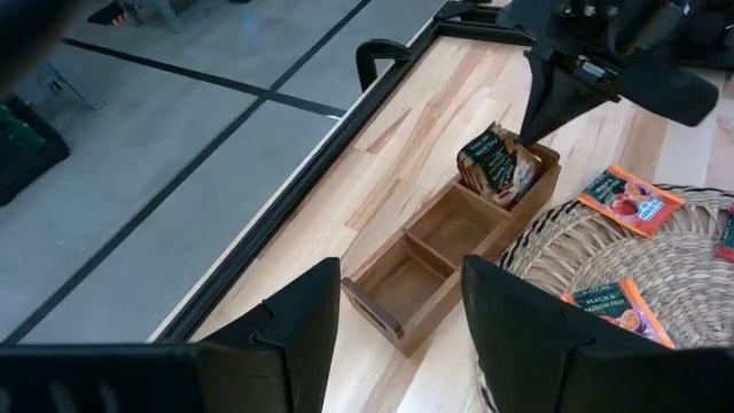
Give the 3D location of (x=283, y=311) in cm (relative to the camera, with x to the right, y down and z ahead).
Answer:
(-1.7, 2.0, 7.2)

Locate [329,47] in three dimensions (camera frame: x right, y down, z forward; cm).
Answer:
(-25.0, -101.3, 231.5)

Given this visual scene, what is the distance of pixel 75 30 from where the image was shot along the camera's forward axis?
127.28 inches

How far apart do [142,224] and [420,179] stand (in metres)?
1.640

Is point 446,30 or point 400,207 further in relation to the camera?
point 446,30

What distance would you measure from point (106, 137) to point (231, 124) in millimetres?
805

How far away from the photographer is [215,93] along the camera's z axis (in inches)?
87.65

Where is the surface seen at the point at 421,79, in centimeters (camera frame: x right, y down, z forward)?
(8.2, -20.5, 58.7)

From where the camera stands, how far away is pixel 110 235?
167.3cm

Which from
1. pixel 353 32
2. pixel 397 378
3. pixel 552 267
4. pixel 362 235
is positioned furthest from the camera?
pixel 353 32

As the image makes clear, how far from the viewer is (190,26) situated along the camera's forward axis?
2.868 metres

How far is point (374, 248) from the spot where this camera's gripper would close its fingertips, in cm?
30.8

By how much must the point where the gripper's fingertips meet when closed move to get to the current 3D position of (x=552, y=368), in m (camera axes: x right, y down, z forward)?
(0.021, 0.008, -0.047)

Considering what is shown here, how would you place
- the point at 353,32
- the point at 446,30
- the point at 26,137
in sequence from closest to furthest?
the point at 446,30 < the point at 26,137 < the point at 353,32

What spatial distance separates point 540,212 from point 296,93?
189.4cm

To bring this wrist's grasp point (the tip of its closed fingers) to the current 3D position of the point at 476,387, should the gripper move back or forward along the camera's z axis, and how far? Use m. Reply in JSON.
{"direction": "forward", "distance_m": 0.203}

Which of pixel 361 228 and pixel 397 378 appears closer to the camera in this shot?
pixel 397 378

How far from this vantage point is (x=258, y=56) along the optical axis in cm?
240.4

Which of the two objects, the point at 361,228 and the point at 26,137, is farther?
the point at 26,137

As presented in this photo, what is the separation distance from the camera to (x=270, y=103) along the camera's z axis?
205.9 cm

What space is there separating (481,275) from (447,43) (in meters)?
0.632

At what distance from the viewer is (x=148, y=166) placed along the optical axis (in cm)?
191.9

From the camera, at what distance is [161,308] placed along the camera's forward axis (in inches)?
55.16

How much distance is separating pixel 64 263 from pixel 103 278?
0.258 m

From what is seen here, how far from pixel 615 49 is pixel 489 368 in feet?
0.889

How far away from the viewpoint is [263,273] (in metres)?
0.423

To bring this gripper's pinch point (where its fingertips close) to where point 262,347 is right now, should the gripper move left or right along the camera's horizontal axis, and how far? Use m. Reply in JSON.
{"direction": "left", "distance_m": 0.027}
